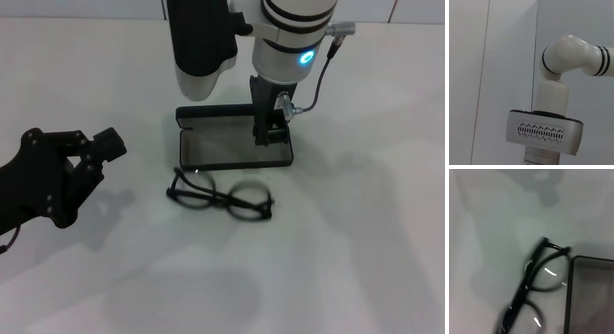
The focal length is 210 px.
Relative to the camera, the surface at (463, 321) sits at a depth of 23.1 cm.
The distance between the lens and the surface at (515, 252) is 24.8 cm.
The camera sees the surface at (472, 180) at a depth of 24.9 cm.
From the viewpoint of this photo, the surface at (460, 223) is 24.1 cm away.
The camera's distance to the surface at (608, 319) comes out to 26.0 cm.
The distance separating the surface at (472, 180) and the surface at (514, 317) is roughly 16.9 cm.
